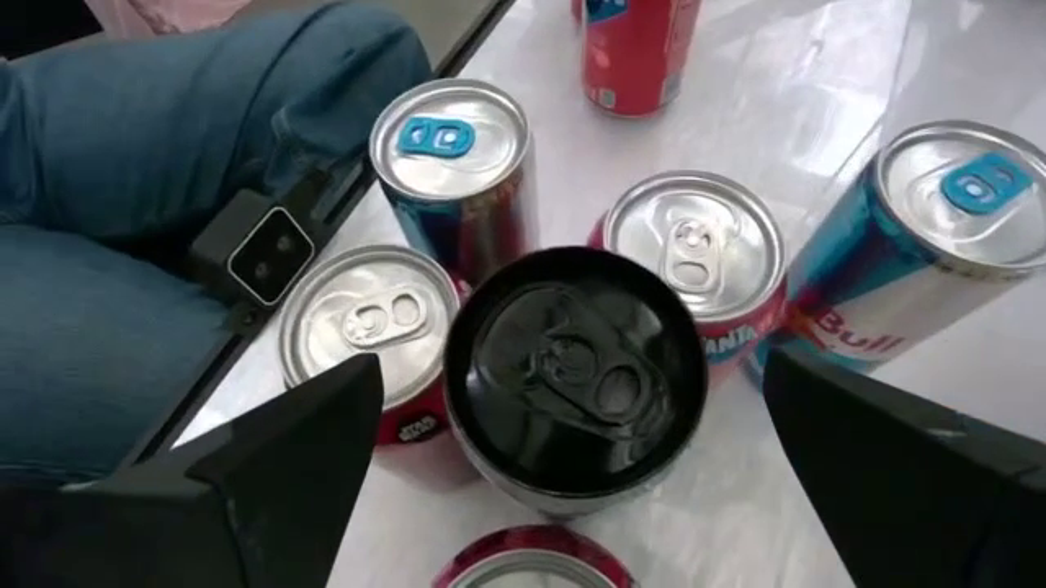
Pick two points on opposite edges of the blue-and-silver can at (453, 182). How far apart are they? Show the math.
Real size: about 5.0 cm
Edges: (396, 211), (532, 143)
Apparent size = sqrt((532 - 396)^2 + (211 - 143)^2) = 152 px
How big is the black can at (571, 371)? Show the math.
Real size: about 5.5 cm
Edges: (516, 261), (633, 495)
Apparent size = sqrt((633 - 516)^2 + (495 - 261)^2) = 262 px
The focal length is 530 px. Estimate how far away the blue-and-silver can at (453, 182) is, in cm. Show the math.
Distance from the camera = focal length * real size / apparent size = 530 * 5.0 / 152 = 17.4 cm
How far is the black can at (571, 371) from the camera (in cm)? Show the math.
Distance from the camera = focal length * real size / apparent size = 530 * 5.5 / 262 = 11.1 cm
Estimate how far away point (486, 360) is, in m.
0.117
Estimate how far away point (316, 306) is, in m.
0.161
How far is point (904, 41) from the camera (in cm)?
36.2
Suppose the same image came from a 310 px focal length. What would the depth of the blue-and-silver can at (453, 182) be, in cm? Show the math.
Distance from the camera = focal length * real size / apparent size = 310 * 5.0 / 152 = 10.2 cm
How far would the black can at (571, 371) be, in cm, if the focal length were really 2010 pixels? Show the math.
Distance from the camera = focal length * real size / apparent size = 2010 * 5.5 / 262 = 42.2 cm
